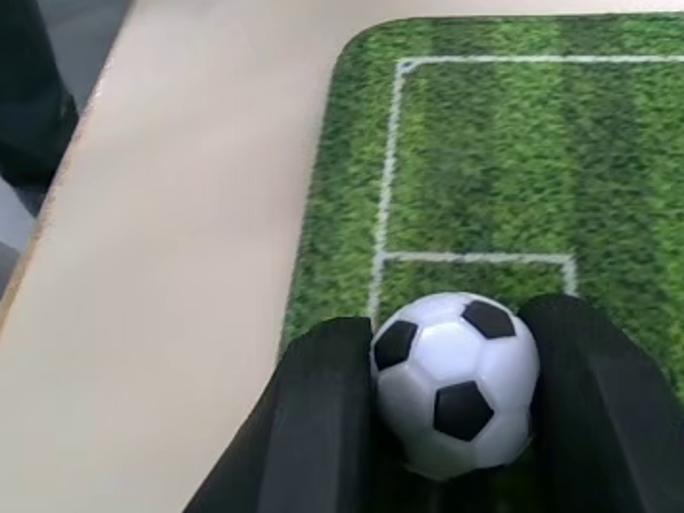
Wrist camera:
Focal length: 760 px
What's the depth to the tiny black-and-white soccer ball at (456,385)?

About 0.079 metres from the camera.

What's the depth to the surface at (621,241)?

About 0.111 metres from the camera.

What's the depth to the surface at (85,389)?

About 0.117 metres from the camera.

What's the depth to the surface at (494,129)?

About 0.128 metres from the camera.

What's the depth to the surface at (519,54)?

About 0.139 metres from the camera.

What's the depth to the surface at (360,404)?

About 0.074 metres from the camera.

